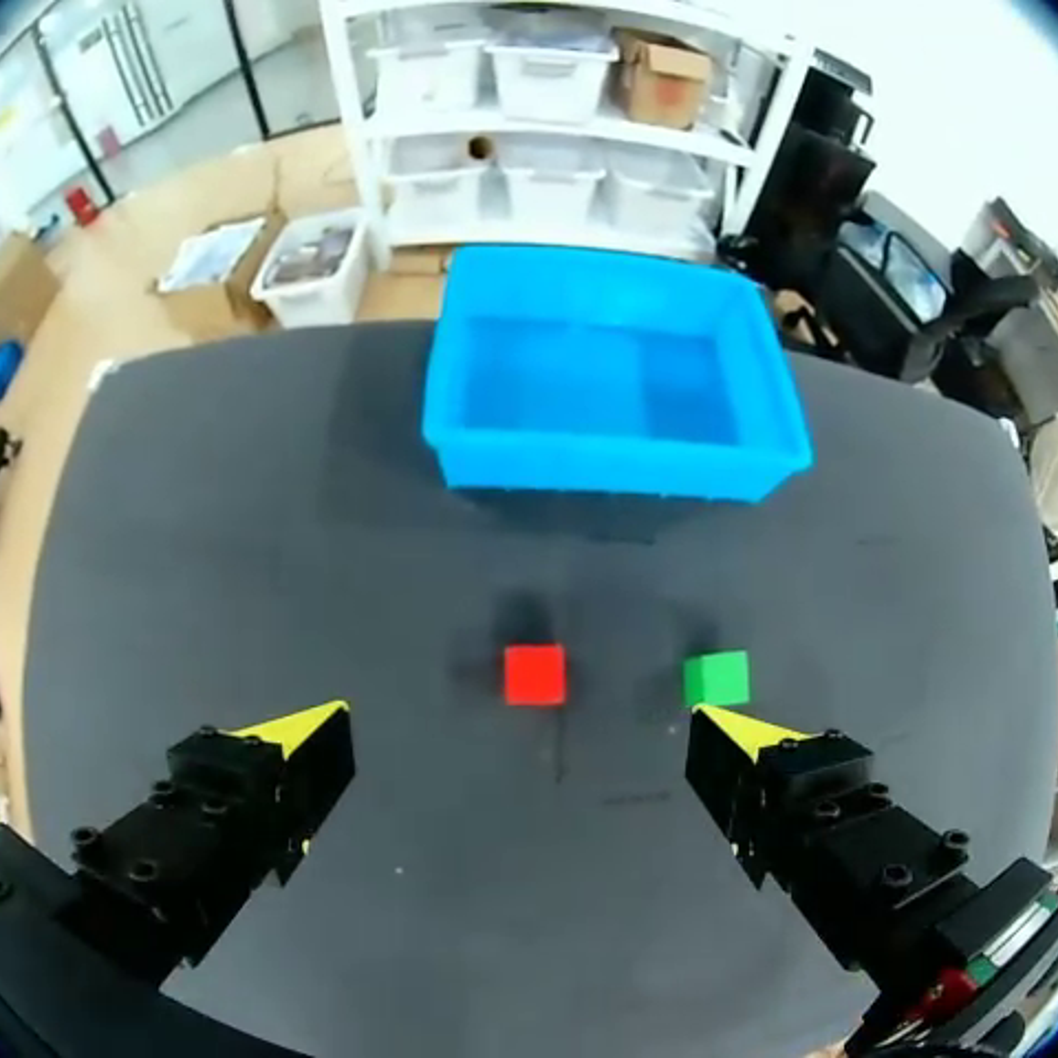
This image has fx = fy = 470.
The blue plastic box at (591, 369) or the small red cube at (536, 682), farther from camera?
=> The blue plastic box
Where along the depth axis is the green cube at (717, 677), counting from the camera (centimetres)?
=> 23.9 cm
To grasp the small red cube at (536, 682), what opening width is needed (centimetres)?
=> 3.1 cm
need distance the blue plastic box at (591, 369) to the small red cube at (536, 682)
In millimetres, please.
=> 229 mm
